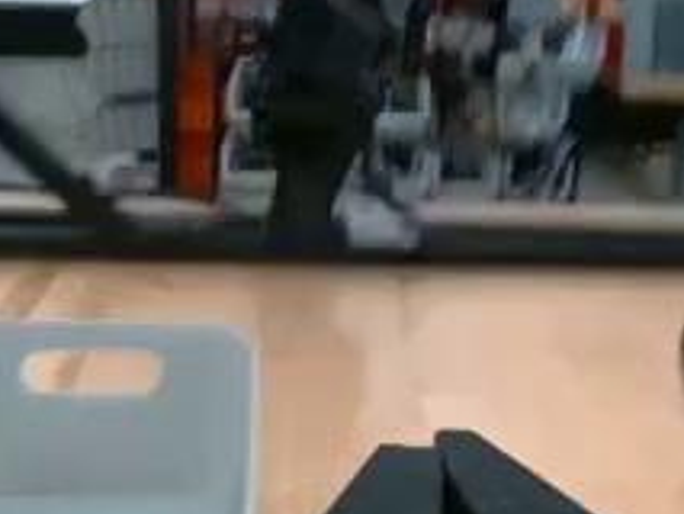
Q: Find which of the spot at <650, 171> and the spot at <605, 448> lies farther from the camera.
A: spot at <650, 171>
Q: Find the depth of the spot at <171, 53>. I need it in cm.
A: 259
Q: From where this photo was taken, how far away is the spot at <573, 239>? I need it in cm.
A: 79
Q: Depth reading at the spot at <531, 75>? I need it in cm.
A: 226
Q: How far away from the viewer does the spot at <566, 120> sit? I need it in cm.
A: 233
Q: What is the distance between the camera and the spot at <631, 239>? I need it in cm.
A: 80
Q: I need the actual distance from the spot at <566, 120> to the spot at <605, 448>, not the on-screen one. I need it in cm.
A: 190
